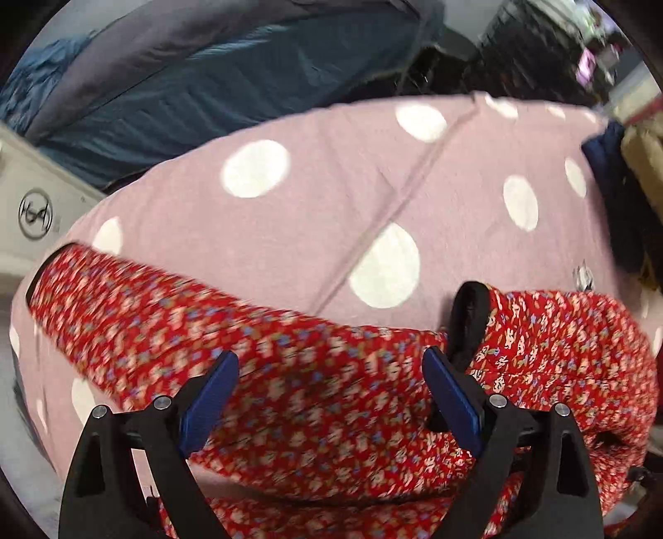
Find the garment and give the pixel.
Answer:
[290, 394]

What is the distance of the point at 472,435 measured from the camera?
6.6cm

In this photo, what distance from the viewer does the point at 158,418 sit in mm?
63

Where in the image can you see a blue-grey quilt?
(187,83)

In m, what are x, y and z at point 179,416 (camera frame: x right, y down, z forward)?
(-0.053, 0.048, 0.068)

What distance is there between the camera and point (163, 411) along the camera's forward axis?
6.7 cm

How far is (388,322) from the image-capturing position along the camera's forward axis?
210 millimetres

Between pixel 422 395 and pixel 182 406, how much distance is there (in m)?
0.17

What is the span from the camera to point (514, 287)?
21.4 centimetres

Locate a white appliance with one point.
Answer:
(37, 207)

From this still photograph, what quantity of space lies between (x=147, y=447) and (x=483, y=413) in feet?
0.36

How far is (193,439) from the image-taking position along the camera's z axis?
2.65 inches

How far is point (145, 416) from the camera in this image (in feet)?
0.20

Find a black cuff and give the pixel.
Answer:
(468, 319)

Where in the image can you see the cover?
[332,174]

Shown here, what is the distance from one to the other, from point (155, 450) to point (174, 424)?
1.7 centimetres

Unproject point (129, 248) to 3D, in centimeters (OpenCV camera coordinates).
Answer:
(-20.6, -3.2, 19.9)

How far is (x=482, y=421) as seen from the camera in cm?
6.7
